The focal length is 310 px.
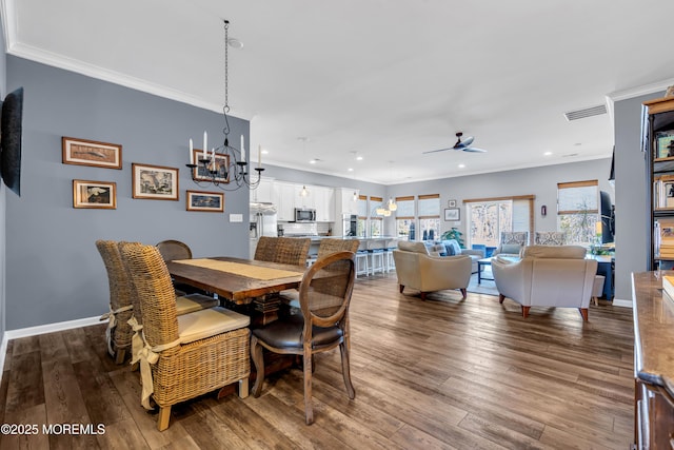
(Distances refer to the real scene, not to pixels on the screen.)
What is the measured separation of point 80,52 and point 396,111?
371 cm

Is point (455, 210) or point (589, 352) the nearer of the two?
point (589, 352)

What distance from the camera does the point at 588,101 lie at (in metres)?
4.14

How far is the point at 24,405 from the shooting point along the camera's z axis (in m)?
1.88

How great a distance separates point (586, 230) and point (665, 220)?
611cm

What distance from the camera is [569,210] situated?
743cm

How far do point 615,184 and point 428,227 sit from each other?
6.21 meters

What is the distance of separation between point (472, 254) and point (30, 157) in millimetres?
7971

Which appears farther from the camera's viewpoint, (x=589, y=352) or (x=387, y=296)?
(x=387, y=296)

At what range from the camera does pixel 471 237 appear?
907 centimetres

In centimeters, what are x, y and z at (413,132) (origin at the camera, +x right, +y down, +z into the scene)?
(136, -165, 545)

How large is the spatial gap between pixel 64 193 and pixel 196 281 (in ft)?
7.66

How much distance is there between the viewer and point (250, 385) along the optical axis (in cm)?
218

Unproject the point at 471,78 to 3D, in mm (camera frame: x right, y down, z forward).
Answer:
(1541, -1680, 3514)

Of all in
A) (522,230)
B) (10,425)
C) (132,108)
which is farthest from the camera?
(522,230)

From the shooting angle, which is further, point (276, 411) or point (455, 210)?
point (455, 210)

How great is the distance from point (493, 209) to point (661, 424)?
908 centimetres

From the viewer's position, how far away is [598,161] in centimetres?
707

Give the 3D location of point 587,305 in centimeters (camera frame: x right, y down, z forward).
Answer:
(290, 93, 355)

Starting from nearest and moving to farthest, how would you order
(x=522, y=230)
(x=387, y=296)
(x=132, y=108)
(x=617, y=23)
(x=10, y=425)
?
(x=10, y=425) < (x=617, y=23) < (x=132, y=108) < (x=387, y=296) < (x=522, y=230)

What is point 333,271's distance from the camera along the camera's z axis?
1762 mm

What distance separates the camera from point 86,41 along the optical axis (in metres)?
2.87

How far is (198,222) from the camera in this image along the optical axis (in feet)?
13.6
